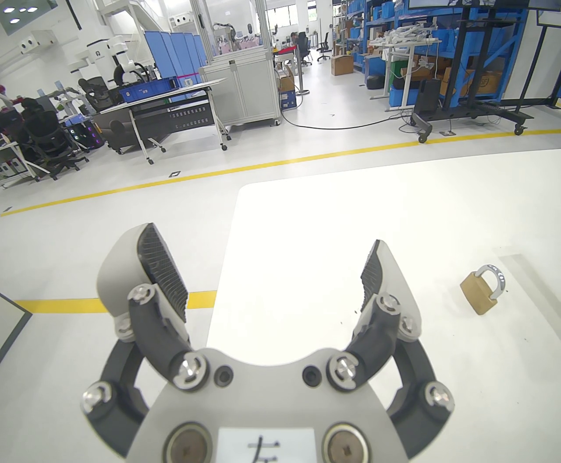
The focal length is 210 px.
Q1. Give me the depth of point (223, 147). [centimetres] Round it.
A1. Estimated at 263 cm.

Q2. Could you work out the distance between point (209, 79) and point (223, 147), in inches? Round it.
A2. They're about 37 in apart.

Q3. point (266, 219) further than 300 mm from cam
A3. yes

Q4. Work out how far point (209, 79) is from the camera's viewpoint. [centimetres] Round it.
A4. Around 264 cm.

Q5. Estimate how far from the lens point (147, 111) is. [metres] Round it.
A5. 2.55 m.

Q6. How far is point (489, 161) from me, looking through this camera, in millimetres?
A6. Looks like 457 mm.

